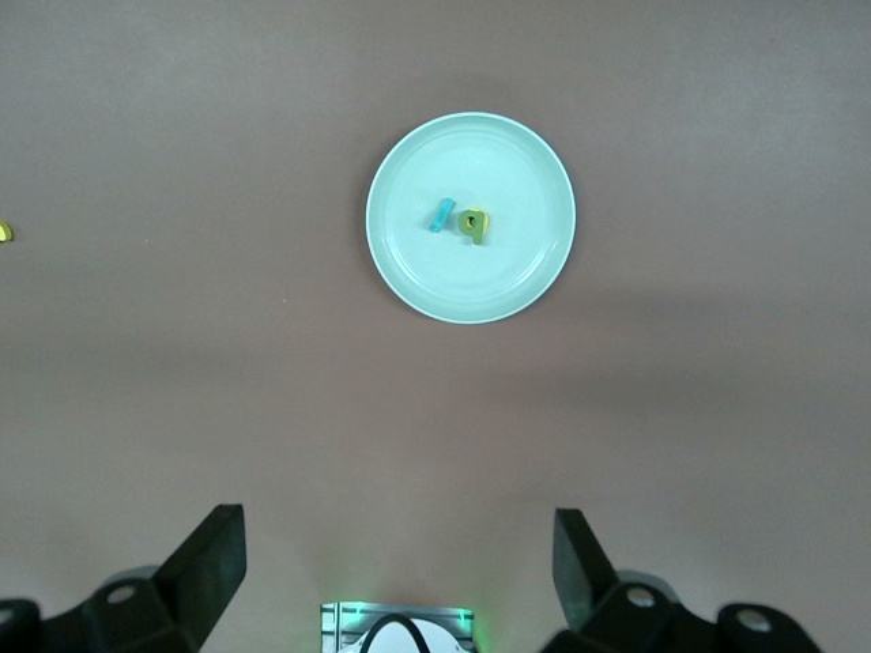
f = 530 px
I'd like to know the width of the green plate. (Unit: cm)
19.9 centimetres
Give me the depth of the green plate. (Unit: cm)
53.1 centimetres
